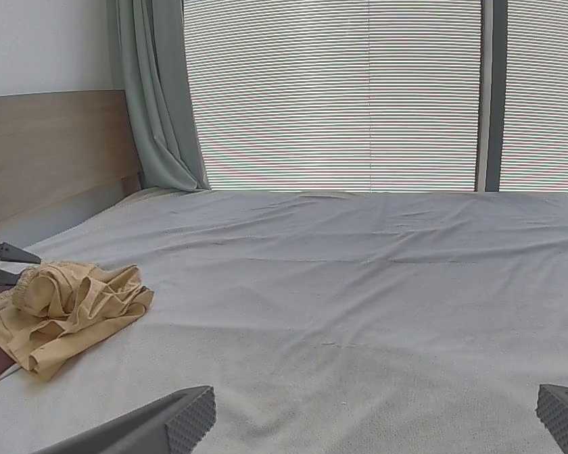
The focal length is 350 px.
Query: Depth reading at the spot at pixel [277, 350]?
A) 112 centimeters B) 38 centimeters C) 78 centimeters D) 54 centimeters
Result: D
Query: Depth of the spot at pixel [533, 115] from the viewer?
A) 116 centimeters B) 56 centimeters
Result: A
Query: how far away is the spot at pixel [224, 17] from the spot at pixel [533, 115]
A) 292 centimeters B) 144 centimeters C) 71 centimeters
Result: B
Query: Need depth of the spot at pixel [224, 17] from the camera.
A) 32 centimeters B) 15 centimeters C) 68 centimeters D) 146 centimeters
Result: D
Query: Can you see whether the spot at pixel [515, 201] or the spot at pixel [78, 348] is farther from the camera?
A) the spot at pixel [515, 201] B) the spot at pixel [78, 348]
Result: A
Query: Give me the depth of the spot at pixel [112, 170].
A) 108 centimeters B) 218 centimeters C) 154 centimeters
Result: C
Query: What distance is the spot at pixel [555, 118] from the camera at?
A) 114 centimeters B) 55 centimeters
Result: A
